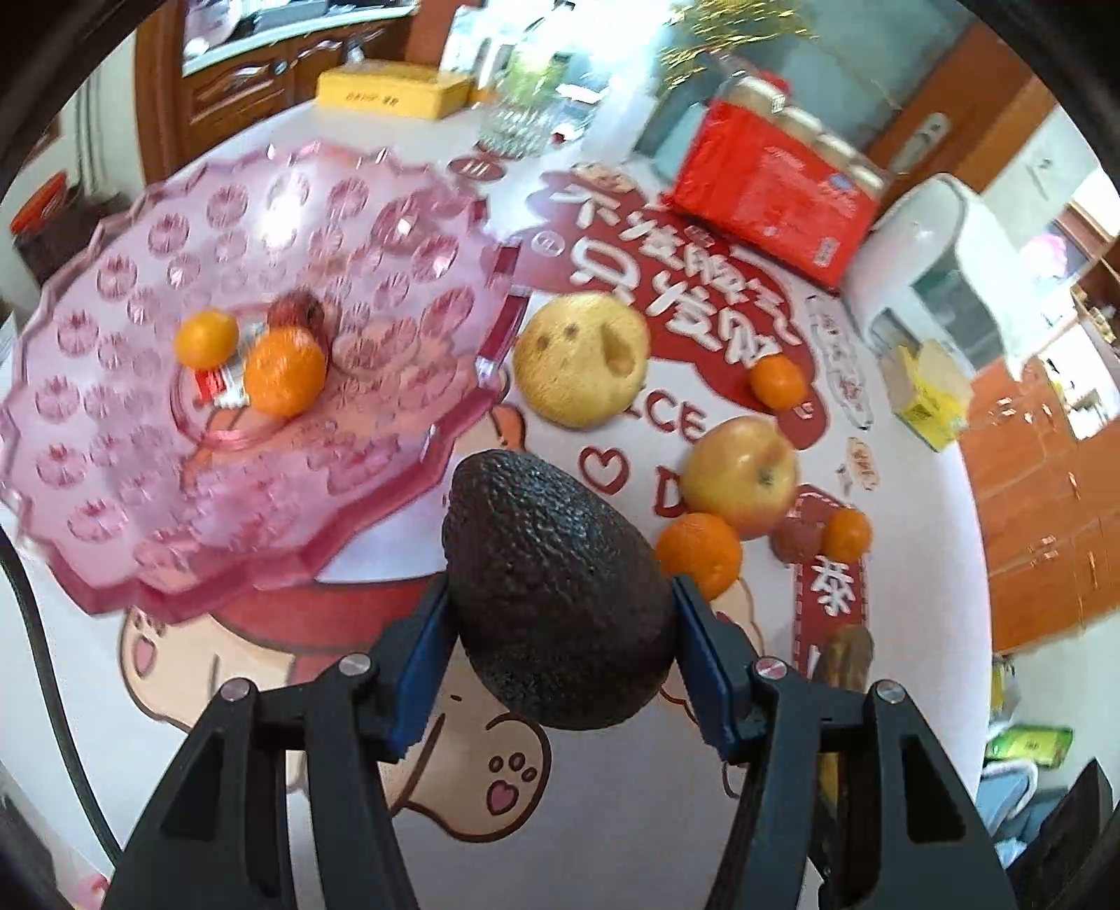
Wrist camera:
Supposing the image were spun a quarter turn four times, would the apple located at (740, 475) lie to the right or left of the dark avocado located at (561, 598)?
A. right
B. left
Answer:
A
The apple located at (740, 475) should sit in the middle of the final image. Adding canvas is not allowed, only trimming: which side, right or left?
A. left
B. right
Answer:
A
